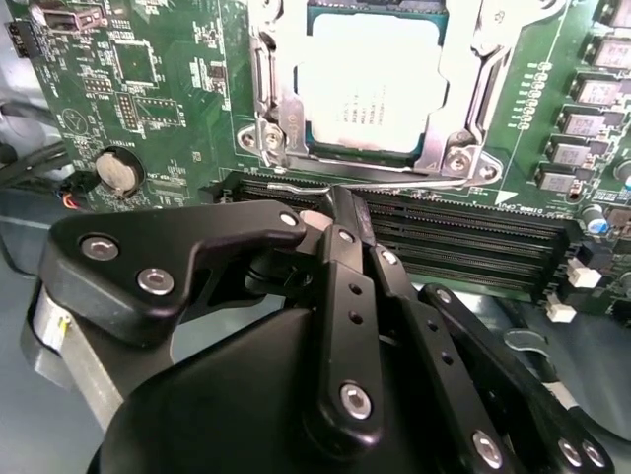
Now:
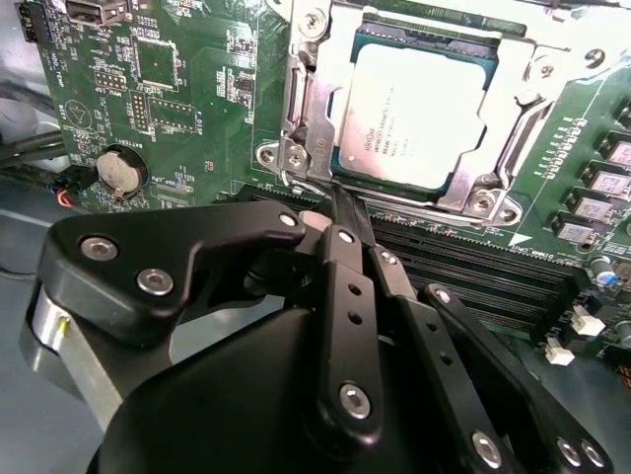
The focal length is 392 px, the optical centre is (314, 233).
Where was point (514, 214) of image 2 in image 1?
[495, 171]
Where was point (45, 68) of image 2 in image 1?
[40, 81]
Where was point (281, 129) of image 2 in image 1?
[255, 111]
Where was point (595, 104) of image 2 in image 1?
[557, 46]
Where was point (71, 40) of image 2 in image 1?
[58, 52]
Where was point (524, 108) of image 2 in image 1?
[483, 58]
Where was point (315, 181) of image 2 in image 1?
[293, 158]
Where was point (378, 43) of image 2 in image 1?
[330, 13]
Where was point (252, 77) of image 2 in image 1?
[223, 64]
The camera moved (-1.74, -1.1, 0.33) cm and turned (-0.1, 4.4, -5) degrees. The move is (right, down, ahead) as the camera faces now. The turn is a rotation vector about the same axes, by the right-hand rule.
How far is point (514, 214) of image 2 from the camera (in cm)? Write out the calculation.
Same point in image 1: (495, 171)
Lens distortion: small
Without the rotation = (495, 171) rotated by (0.1, -4.4, 5) degrees = (464, 187)
Disparity in x = 464 − 514 = -50 px
Pixels from centre = 464 − 314 = 150 px
Depth = (focal length × move right − pixels from centre × move ahead) ÷ disparity = (392 × (-1.74) − 150 × 0.33) ÷ (-50) = (-682.08 − 49.5) ÷ (-50) = -731.58 ÷ (-50) = 14.6 cm
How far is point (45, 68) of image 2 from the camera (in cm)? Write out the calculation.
Same point in image 1: (40, 81)
Lens distortion: small
Without the rotation = (40, 81) rotated by (0.1, -4.4, 5) degrees = (8, 45)
Disparity in x = 8 − 45 = -37 px
Pixels from centre = 8 − 314 = -306 px
Depth = (focal length × move right − pixels from centre × move ahead) ÷ disparity = (392 × (-1.74) − (-306) × 0.33) ÷ (-37) = (-682.08 − (-100.98)) ÷ (-37) = -581.1 ÷ (-37) = 15.7 cm
